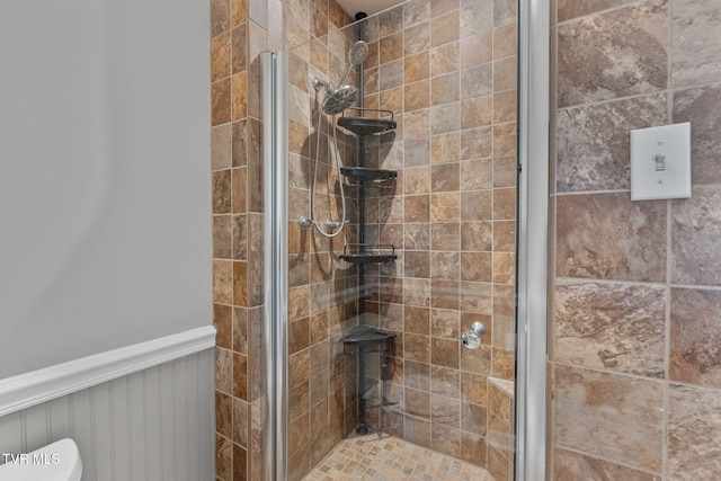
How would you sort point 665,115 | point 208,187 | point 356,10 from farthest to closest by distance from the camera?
point 356,10, point 208,187, point 665,115

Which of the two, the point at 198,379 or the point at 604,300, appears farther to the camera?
the point at 198,379

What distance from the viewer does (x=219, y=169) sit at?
3.78 feet

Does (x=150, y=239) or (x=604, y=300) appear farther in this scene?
(x=150, y=239)

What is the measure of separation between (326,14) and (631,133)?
5.21 ft

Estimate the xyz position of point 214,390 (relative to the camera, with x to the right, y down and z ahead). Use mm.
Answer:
(-556, 571, 1173)

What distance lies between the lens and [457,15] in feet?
3.29

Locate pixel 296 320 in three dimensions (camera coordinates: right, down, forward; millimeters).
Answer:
(-251, 315, 1211)

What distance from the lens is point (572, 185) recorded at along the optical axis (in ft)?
2.12

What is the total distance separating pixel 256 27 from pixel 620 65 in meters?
1.11

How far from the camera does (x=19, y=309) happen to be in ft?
2.42

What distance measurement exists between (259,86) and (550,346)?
122cm

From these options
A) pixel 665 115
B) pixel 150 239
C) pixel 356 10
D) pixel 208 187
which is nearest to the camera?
pixel 665 115

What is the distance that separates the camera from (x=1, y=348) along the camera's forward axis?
71 centimetres

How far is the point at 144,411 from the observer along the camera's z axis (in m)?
0.97

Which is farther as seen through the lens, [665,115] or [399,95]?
[399,95]

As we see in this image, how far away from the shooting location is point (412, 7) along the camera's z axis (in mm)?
1084

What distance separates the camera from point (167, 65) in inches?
40.4

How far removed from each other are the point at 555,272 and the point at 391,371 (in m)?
0.76

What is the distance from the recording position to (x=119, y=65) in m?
0.92

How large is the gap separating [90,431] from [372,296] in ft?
3.01

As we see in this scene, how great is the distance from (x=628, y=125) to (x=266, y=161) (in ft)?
3.44

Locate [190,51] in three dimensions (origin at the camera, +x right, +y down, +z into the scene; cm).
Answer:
(-60, -67, 110)
